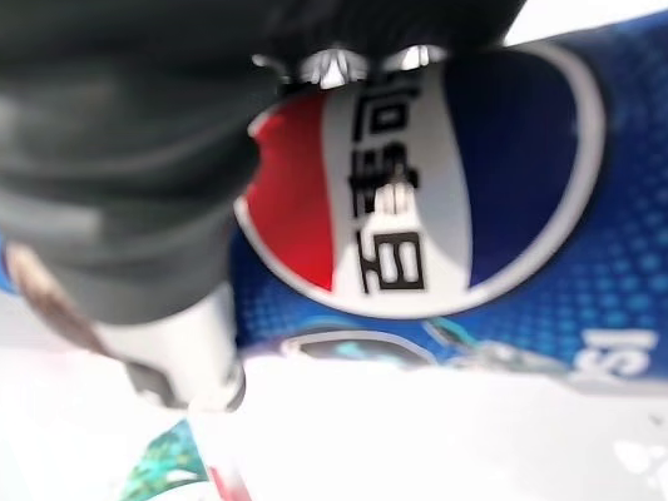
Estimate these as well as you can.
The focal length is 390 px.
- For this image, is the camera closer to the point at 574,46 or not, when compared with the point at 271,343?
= yes
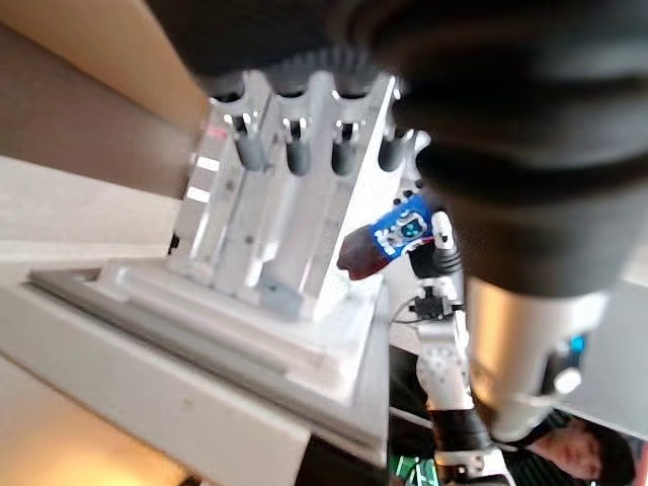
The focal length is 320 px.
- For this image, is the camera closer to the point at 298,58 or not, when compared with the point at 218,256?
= yes
